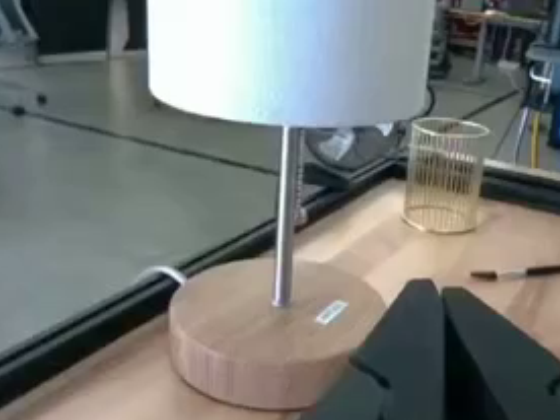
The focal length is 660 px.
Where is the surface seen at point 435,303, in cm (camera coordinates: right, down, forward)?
(2.3, 1.4, 9.5)

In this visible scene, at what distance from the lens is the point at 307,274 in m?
0.416

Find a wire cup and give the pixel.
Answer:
(447, 179)

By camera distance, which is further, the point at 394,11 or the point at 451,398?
the point at 394,11

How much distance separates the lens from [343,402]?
0.219 feet

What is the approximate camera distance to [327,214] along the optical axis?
54.3 cm

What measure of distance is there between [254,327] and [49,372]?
0.104 meters

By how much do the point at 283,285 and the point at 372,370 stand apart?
30.7cm

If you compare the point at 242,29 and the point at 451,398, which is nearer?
the point at 451,398

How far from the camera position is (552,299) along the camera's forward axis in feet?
1.325

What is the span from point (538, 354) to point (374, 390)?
23mm

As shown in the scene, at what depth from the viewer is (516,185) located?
570 millimetres

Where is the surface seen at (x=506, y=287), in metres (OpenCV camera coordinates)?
(0.150, 0.051, 0.419)

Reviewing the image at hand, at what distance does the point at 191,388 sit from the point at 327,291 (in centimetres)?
10.1

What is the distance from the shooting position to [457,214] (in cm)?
51.6

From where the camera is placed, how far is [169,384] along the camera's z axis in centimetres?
34.3

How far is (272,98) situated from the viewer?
302mm
